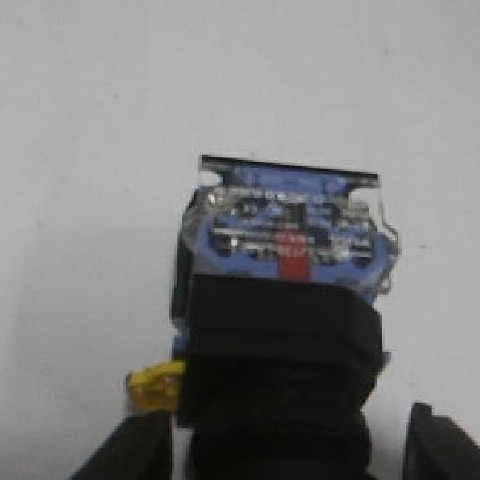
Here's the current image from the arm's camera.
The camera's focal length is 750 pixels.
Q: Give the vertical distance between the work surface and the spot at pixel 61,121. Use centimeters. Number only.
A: 0
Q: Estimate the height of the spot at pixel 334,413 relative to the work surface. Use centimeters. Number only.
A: 3
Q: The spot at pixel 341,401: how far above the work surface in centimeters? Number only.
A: 3
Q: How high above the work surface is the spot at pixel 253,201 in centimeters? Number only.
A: 3
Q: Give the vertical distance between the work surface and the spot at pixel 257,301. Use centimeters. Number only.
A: 3
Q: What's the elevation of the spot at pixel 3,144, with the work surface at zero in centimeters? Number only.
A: 0
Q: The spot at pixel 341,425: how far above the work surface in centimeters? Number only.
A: 3
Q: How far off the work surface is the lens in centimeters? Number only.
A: 13
